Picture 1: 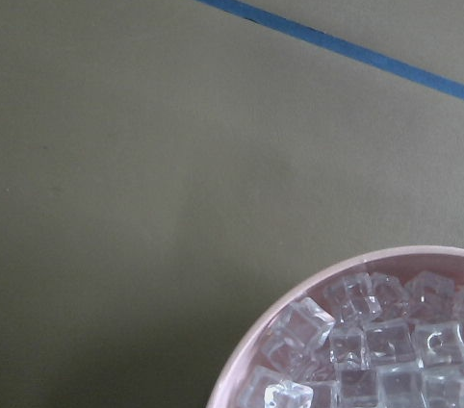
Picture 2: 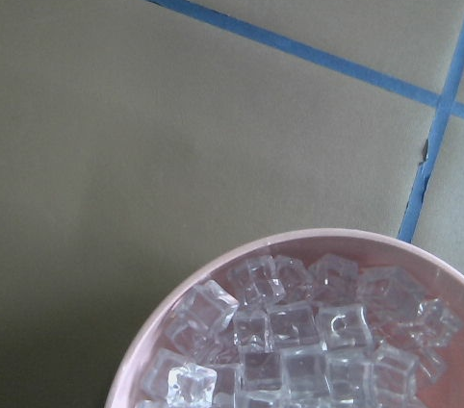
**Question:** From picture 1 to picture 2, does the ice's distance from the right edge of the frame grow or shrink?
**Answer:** grow

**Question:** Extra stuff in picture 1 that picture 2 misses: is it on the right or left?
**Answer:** left

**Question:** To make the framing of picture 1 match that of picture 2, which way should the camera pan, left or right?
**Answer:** right

